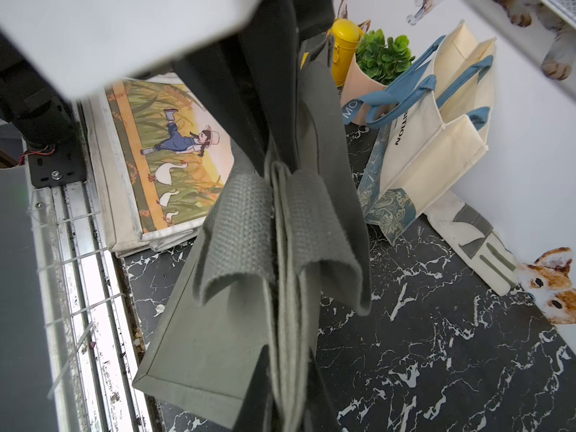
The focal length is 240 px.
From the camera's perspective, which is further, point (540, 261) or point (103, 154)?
point (540, 261)

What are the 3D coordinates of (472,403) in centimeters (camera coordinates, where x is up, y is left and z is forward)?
(-28.9, -30.4, 39.2)

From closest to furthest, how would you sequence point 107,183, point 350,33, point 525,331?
point 107,183
point 525,331
point 350,33

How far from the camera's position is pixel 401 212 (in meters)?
0.45

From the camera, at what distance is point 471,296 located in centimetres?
48.2

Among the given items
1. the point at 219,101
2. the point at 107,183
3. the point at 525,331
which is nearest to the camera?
the point at 219,101

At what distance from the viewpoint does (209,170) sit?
0.44 metres

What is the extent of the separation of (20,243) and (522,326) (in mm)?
888

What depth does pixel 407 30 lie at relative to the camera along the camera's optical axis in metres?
0.61

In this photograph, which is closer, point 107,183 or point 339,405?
point 339,405

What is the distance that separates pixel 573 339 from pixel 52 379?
0.91 m

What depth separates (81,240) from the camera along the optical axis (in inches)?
14.93

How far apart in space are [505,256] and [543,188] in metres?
0.15

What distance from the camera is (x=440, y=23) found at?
544mm

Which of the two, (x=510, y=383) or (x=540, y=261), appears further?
(x=540, y=261)

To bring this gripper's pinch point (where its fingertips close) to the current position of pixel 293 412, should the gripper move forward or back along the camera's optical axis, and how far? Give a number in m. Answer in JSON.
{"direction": "back", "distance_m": 0.028}

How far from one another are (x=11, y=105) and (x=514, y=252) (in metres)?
0.96

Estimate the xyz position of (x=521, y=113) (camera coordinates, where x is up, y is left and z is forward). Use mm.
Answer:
(186, -455, 469)

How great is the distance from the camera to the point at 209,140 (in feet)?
1.56

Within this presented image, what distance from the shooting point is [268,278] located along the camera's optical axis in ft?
0.26

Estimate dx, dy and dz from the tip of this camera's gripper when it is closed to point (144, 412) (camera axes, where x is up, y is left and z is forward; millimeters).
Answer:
(-181, 188, 211)

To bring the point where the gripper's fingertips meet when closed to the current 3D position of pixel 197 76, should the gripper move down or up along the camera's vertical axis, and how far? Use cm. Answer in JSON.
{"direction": "up", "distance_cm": 10.1}

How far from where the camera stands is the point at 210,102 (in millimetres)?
97

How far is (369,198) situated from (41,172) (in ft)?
1.91

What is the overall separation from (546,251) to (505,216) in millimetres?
93

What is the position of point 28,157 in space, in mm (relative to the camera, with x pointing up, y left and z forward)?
(91, 433, 408)

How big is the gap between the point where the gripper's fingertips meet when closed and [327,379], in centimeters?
32.8
